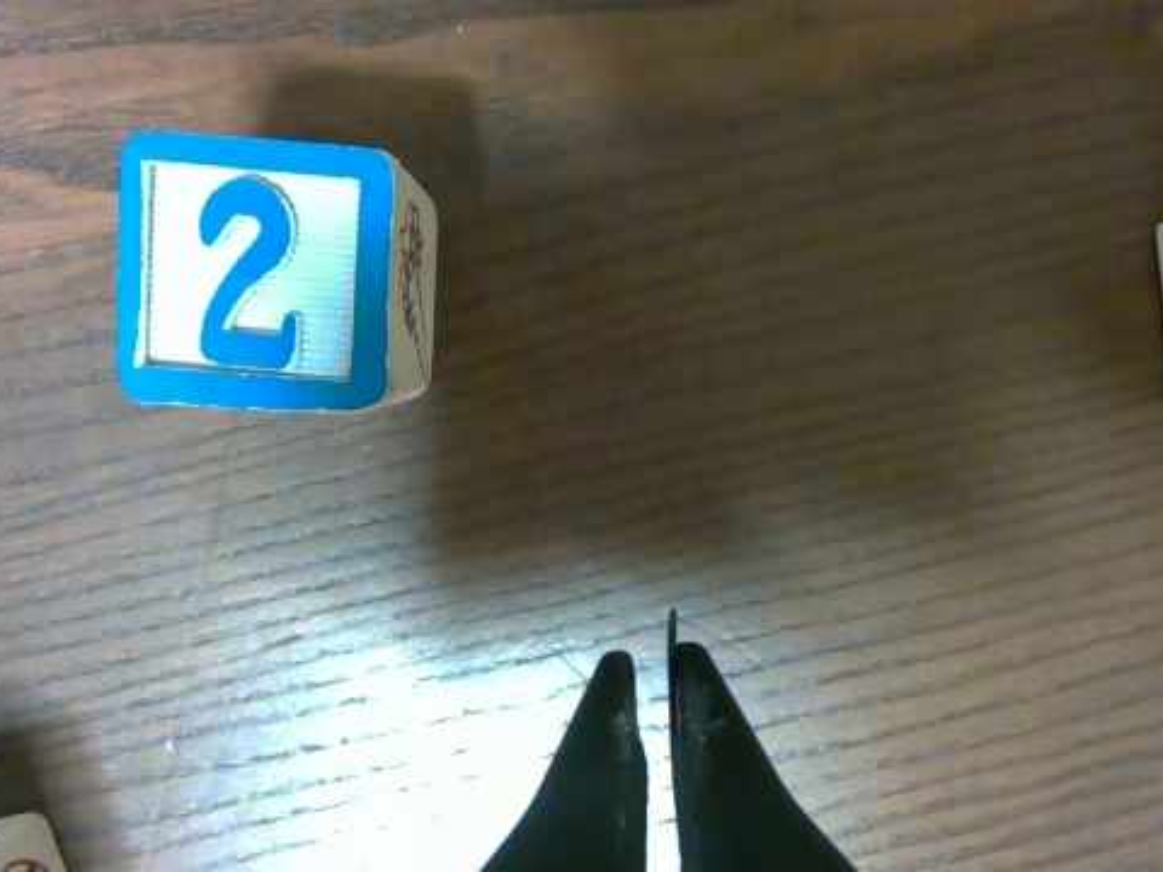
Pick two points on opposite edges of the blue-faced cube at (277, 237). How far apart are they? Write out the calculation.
Actual size ≈ 2.9 cm
Endpoints: (270, 407), (282, 141)
Apparent size = √((282 - 270)² + (407 - 141)²) = 266 px
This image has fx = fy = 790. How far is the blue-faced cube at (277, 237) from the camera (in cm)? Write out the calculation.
Depth = focal length · actual size / apparent size = 790 · 2.9 / 266 = 8.6 cm
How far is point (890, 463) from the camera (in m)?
0.13
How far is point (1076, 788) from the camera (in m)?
0.13
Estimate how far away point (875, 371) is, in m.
0.12
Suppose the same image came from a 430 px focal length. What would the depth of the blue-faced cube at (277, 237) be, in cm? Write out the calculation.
Depth = focal length · actual size / apparent size = 430 · 2.9 / 266 = 4.7 cm
